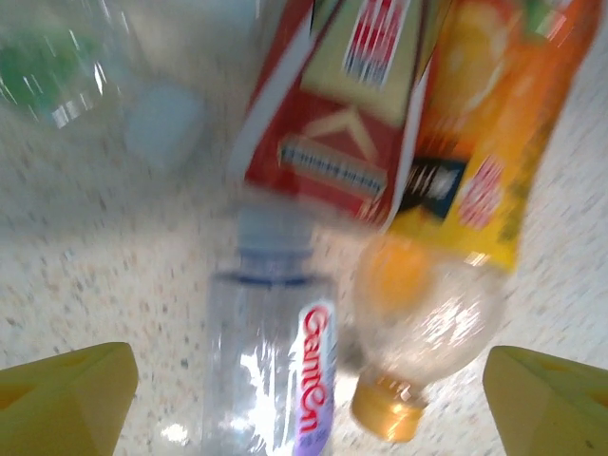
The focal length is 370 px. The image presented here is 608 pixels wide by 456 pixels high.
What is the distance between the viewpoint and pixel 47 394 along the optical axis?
2.56 inches

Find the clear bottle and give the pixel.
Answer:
(281,371)

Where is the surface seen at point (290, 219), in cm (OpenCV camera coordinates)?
(-0.5, -0.3, 14.0)

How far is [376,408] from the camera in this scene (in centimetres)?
15.3

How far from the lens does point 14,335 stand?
0.552ft

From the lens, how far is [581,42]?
0.466ft

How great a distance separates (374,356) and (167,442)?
0.112 metres

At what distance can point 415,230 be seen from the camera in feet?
0.466

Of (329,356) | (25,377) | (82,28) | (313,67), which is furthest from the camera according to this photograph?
(82,28)

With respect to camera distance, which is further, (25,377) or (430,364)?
(430,364)

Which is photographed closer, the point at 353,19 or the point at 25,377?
the point at 25,377

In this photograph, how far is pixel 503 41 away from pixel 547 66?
19mm

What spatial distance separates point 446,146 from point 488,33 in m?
0.045

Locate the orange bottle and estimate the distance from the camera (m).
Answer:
(456, 218), 0.136 m

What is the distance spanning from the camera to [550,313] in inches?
8.27

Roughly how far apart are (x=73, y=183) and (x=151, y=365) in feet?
0.306

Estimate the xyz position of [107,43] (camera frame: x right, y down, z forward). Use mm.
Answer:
(-91, -86, 170)

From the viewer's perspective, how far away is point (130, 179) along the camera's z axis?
0.570ft

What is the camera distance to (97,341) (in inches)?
6.83
